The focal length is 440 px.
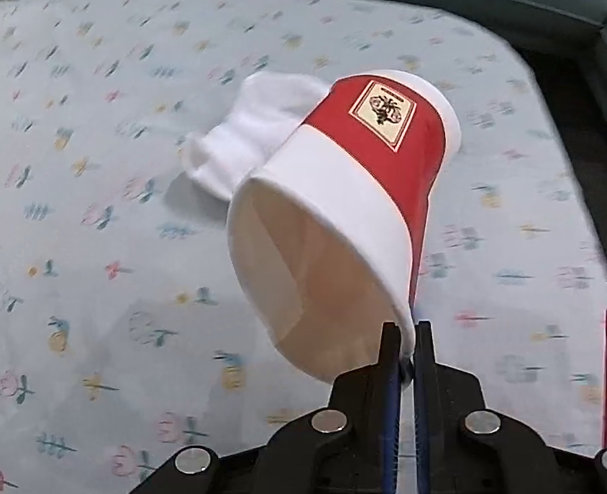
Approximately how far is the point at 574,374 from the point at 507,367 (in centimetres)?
4.4

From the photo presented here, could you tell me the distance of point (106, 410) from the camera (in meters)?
0.192

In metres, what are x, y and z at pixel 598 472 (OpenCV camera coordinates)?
(0.047, 0.040, 0.056)

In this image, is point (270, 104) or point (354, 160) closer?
point (354, 160)

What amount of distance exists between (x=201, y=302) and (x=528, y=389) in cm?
17.7

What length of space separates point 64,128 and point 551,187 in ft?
1.139

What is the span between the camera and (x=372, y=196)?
112 mm

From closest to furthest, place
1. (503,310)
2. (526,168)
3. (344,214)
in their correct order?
(344,214), (503,310), (526,168)

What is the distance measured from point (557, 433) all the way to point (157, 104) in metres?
0.321

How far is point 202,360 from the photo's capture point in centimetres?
20.9

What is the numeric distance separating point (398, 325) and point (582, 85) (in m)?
1.259

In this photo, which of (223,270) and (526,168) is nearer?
(223,270)

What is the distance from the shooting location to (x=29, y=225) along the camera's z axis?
0.773ft

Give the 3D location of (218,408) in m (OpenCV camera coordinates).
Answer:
(-0.043, 0.075, 0.198)

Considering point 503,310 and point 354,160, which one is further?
point 503,310

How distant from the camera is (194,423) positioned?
0.634 feet

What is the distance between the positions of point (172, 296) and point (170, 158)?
0.297ft

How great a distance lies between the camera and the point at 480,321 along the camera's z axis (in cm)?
22.5

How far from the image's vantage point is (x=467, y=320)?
0.225 metres

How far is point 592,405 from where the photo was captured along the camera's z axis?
0.200 metres

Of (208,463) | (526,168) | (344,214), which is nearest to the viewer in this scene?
(208,463)

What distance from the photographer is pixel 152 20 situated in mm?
335

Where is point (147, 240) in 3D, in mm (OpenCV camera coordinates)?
(-88, -3, 237)
